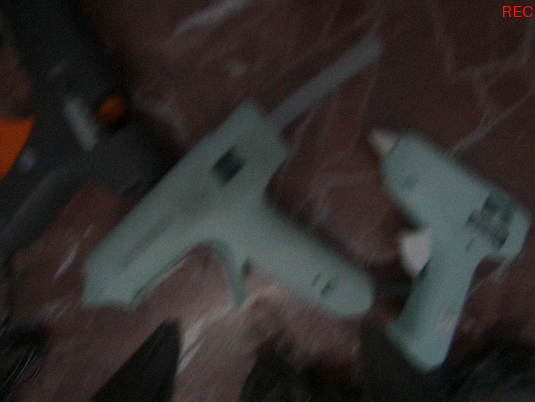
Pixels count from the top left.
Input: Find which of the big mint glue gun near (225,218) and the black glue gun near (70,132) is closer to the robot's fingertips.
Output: the big mint glue gun
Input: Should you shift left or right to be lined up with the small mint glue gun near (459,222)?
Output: right
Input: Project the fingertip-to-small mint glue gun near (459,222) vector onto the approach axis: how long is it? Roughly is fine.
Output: 67 millimeters
